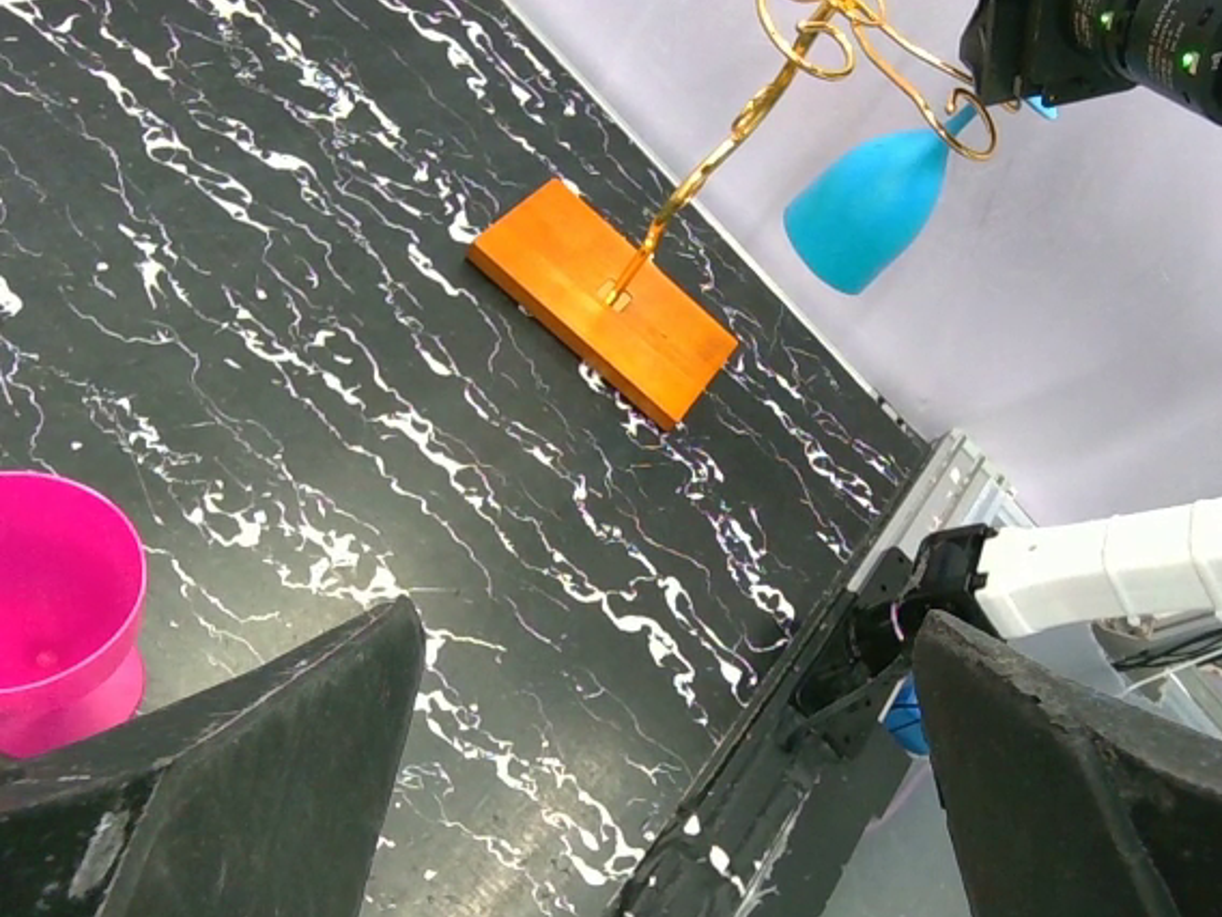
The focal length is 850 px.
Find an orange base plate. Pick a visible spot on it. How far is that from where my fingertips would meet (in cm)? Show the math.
Where the fingertips would meet: pixel (662, 621), depth: about 14.9 cm
Orange base plate: pixel (556, 259), depth: about 67.6 cm
Forward = object depth - fingertip depth = 67.6 - 14.9 = 52.7 cm
Right of the fingertips: about -9.2 cm
Down from the fingertips: about -22.3 cm
Straight-line distance = sqrt(forward^2 + right^2 + down^2) = sqrt(52.7^2 + (-9.2)^2 + (-22.3)^2) = 58.0 cm
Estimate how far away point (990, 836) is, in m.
0.11
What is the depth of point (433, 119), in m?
0.70
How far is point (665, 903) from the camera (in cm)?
53.6
